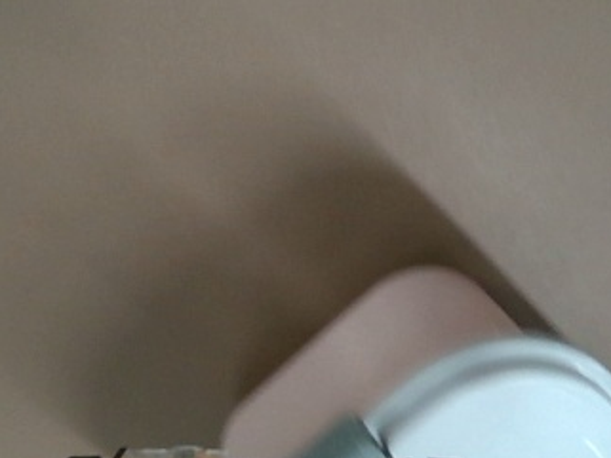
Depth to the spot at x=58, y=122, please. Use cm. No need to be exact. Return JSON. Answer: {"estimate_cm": 39}
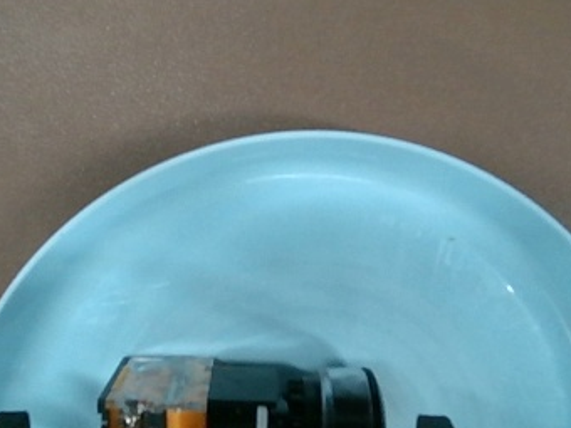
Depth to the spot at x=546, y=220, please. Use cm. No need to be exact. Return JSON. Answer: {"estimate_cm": 17}
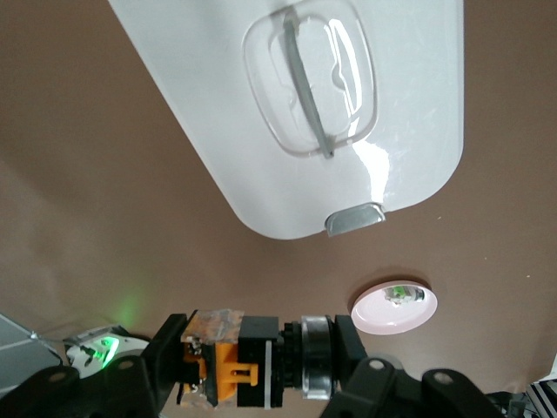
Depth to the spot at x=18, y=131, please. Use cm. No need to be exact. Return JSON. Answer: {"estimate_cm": 45}
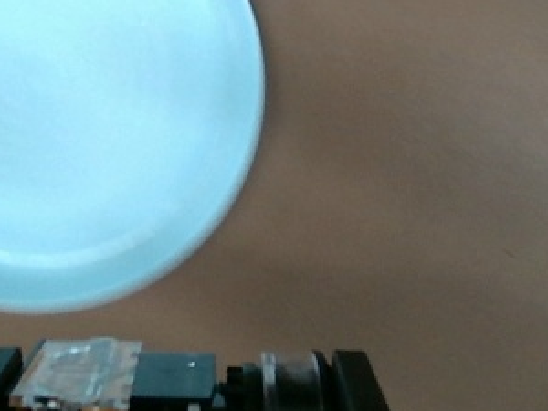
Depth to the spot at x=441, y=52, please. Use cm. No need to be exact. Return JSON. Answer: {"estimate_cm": 30}
